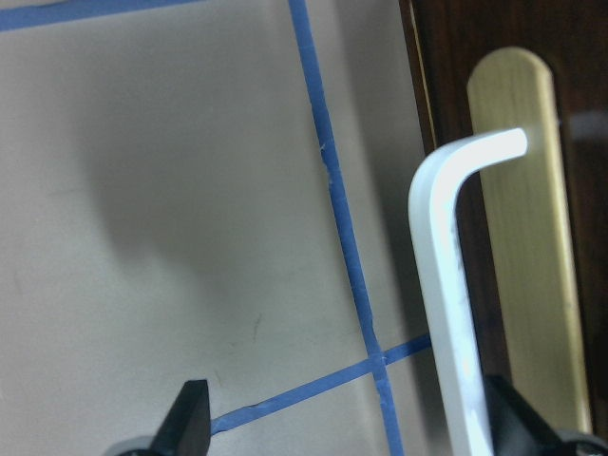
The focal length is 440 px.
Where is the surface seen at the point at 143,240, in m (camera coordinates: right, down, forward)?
(-0.096, 0.008, 0.253)

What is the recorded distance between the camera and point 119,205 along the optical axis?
9.68 inches

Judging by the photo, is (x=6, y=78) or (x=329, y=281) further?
(x=329, y=281)

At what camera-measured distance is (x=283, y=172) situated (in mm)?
269

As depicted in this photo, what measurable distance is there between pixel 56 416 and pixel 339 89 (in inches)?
10.04

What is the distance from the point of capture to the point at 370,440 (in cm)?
32.6

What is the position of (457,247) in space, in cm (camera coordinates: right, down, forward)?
(5.7, 0.8, 17.4)

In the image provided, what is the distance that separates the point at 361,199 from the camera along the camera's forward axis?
0.29 metres

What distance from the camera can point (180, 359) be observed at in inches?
10.73

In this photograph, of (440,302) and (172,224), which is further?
(172,224)

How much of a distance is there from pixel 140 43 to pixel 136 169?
66 mm

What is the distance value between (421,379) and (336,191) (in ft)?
0.52

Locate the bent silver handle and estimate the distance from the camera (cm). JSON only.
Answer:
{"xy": [446, 285], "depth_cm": 17.3}

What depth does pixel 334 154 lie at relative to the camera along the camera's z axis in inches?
10.89

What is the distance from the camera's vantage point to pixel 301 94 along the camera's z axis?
264 millimetres

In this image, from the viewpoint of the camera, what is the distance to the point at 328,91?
0.880 ft

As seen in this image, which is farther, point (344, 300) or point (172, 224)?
point (344, 300)

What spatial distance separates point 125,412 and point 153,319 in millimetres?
61
